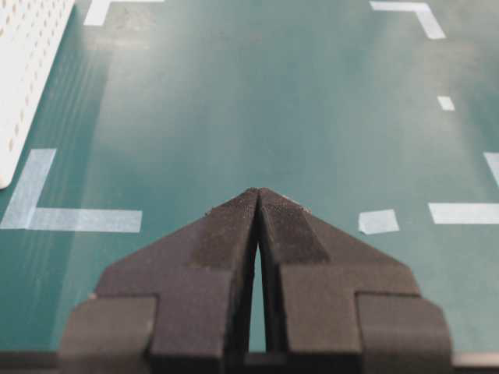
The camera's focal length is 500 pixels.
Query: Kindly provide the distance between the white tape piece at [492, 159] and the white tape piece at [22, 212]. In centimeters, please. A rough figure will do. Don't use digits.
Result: thirty-four centimetres
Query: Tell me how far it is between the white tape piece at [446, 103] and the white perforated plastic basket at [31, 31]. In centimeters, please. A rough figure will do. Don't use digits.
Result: thirty-four centimetres
